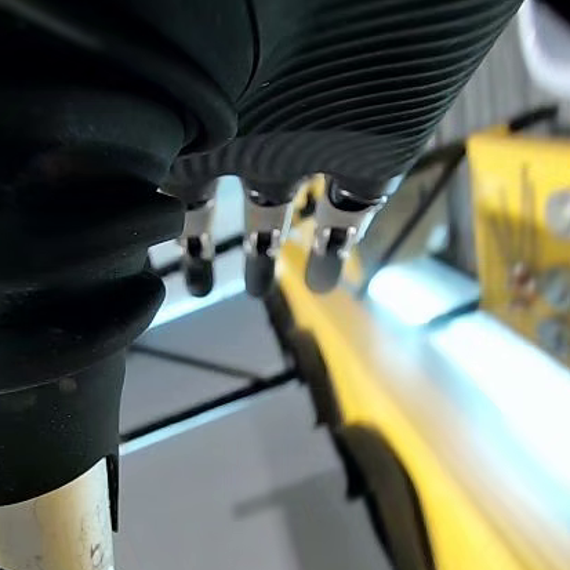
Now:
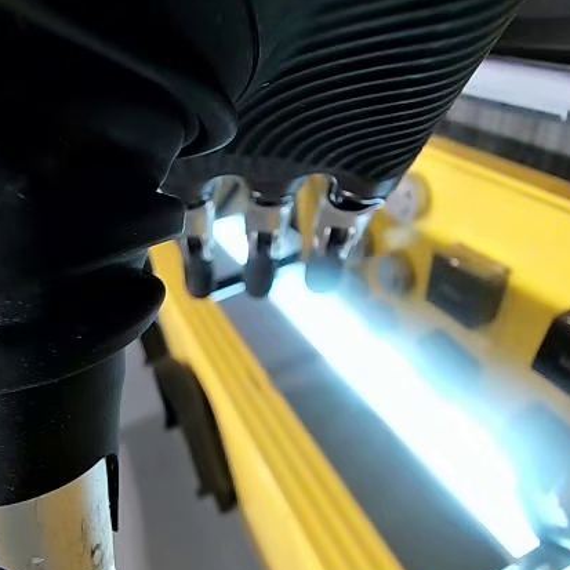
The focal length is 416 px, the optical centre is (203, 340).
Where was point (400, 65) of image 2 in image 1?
on the gripper
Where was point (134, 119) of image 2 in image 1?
on the gripper
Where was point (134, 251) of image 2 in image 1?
on the gripper
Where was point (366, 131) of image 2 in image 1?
on the gripper
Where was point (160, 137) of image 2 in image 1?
on the gripper
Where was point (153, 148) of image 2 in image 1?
on the gripper
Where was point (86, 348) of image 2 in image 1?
on the gripper
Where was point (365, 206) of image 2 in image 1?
on the gripper
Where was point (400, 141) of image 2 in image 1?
on the gripper
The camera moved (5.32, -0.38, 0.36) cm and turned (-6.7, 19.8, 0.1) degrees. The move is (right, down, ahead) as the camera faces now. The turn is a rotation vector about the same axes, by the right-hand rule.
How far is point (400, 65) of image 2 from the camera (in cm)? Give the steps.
Same point in image 1: it moves with the camera, so can't triangulate
Depth ≈ 7.8 cm
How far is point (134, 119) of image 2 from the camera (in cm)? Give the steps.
Same point in image 1: it moves with the camera, so can't triangulate
Depth ≈ 5.6 cm
